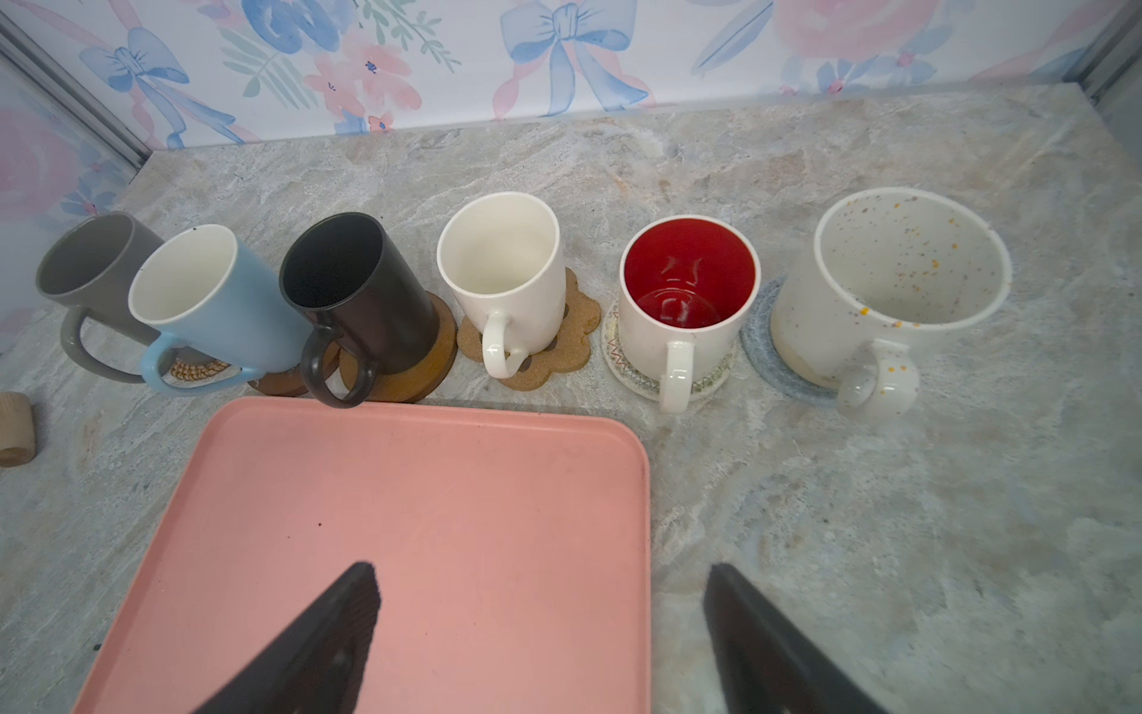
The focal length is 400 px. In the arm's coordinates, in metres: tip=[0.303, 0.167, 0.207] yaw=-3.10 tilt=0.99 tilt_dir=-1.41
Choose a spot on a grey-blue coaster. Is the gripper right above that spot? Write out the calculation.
Grey-blue coaster: pixel (763, 352)
Spot straight below the gripper: (588, 593)
Offset right in the image ≈ 0.143 m
Offset up in the image ≈ 0.148 m
Image right, in the arm's axes = (cos(yaw), sin(yaw)) = (cos(-3.10), sin(-3.10)) = (-0.999, -0.042)
Image up, in the arm's axes = (-sin(yaw), cos(yaw)) = (0.042, -0.999)
Move = offset right × image right + offset up × image up = 0.143 × (-0.999, -0.042) + 0.148 × (0.042, -0.999) = (-0.137, -0.154) m
Goal = tip + move = (0.303, 0.167) + (-0.137, -0.154) = (0.166, 0.013) m
Distance to move = √((-0.137)² + (-0.154)²) = 0.206 m
Lined up (within 0.02 m)? 0.206 ≥ 0.02, so no
